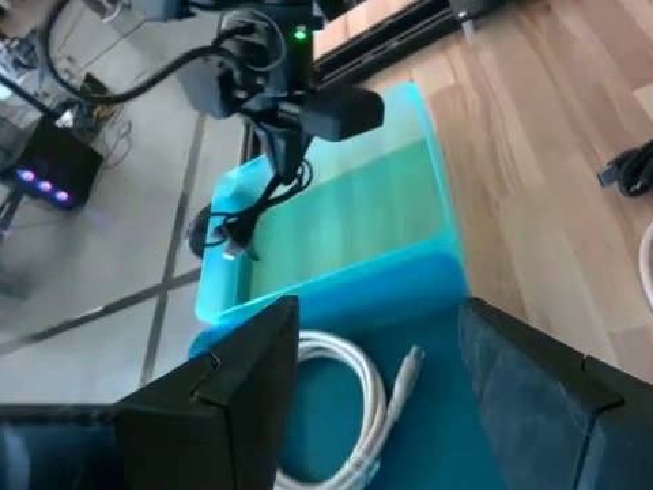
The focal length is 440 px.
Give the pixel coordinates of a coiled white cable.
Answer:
(362, 388)

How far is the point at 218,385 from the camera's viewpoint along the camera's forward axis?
0.213 ft

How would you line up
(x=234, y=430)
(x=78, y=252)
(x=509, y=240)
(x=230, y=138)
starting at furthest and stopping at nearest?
(x=78, y=252) → (x=230, y=138) → (x=509, y=240) → (x=234, y=430)

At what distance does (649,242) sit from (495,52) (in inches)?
11.07

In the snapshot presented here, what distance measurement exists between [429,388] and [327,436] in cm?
9.6

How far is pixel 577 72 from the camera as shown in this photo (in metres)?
0.403

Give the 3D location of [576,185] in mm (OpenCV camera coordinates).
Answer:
(203, -48, 349)

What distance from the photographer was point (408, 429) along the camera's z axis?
32.9cm

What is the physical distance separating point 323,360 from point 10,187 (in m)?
3.677

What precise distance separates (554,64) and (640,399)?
454mm

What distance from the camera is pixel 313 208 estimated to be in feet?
1.683

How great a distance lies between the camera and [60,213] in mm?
3472

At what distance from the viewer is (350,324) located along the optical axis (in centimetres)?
38.7

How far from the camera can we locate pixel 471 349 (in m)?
0.095

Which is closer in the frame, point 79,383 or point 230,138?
point 79,383

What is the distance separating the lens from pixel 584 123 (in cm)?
37.3

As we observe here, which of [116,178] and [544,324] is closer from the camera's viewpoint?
[544,324]

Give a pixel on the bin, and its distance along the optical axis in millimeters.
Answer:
(369, 204), 467 millimeters

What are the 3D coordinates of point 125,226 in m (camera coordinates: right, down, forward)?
(-1.244, -0.114, 2.781)
